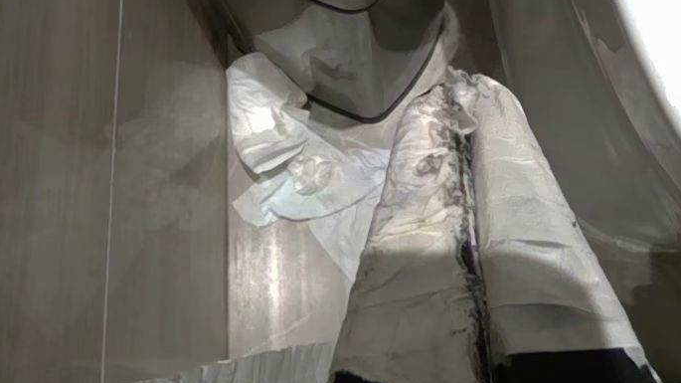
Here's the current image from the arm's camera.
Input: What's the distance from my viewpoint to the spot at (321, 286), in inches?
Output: 29.0 inches.
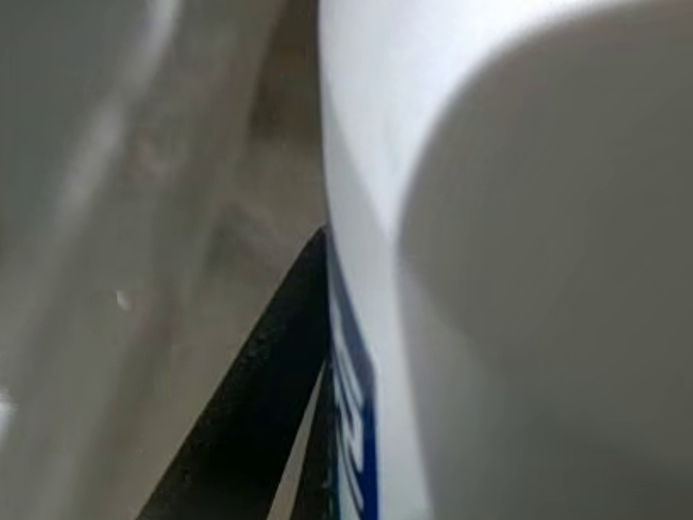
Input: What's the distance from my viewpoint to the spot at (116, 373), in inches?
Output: 8.6 inches.
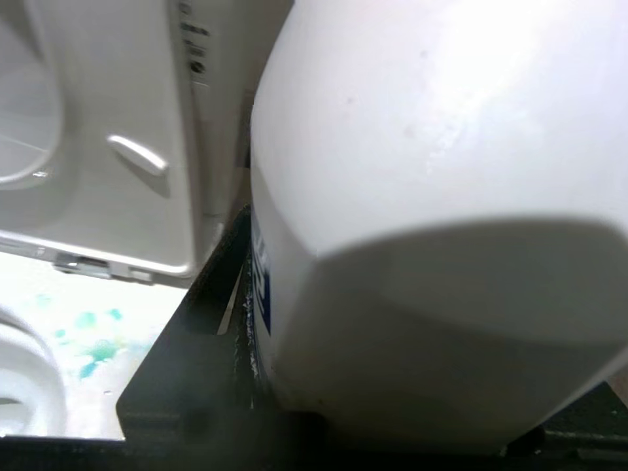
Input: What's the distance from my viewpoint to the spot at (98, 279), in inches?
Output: 16.9 inches.
